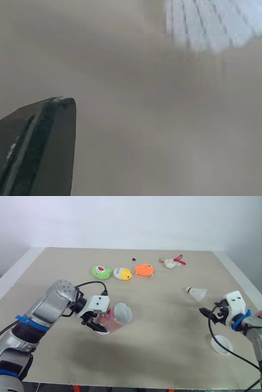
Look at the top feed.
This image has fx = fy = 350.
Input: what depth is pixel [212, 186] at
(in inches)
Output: It's about 4.8in away.
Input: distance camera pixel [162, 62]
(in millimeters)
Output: About 163mm from the camera.
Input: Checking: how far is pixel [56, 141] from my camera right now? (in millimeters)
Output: The camera is 80mm from pixel [56, 141].
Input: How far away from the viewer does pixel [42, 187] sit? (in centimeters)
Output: 6.8cm from the camera.
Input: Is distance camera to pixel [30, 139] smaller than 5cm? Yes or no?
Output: no
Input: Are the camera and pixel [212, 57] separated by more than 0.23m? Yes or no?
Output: no
